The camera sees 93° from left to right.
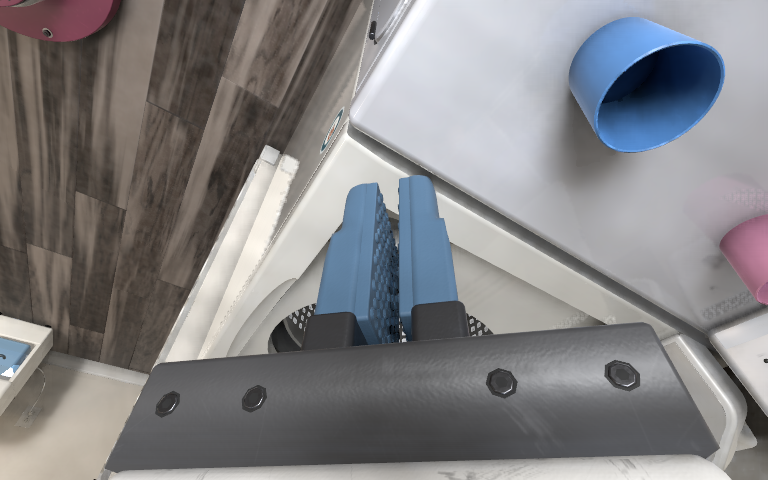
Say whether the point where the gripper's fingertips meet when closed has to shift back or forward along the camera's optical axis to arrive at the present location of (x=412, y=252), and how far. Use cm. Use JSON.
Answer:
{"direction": "back", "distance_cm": 3.9}

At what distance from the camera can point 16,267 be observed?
1.94 m

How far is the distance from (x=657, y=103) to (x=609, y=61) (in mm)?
65

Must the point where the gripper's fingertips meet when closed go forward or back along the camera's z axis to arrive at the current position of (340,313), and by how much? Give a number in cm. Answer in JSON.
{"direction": "back", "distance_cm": 4.9}

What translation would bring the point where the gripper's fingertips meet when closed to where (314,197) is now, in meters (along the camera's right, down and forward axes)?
(-0.074, -0.036, 0.232)

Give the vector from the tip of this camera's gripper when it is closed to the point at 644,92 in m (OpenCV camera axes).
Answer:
(0.183, -0.100, 0.134)

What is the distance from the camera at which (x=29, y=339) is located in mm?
2238

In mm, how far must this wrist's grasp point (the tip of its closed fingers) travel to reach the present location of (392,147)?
200

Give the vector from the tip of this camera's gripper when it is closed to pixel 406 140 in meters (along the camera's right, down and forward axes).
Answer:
(0.014, -0.078, 0.179)

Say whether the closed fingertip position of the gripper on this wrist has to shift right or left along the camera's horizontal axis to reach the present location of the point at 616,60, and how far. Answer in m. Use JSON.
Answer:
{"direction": "right", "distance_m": 0.130}

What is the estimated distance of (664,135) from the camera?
0.24 meters

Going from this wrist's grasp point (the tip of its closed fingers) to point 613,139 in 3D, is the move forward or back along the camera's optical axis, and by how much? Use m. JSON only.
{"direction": "forward", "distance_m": 0.117}

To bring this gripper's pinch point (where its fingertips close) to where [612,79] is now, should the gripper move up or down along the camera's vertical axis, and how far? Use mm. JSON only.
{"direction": "up", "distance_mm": 85}

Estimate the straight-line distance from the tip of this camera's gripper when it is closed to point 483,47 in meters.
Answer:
0.19

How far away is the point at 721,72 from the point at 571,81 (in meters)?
0.08

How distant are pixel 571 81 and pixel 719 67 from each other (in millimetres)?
81

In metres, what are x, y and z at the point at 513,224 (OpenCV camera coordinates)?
(0.139, -0.017, 0.394)

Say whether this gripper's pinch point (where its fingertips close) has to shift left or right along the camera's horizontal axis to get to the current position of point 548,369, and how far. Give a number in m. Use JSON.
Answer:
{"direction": "right", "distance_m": 0.021}

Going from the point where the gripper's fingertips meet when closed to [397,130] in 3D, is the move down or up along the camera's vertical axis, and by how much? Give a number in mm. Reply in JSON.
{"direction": "up", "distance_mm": 84}

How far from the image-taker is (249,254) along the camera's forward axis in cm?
72.4
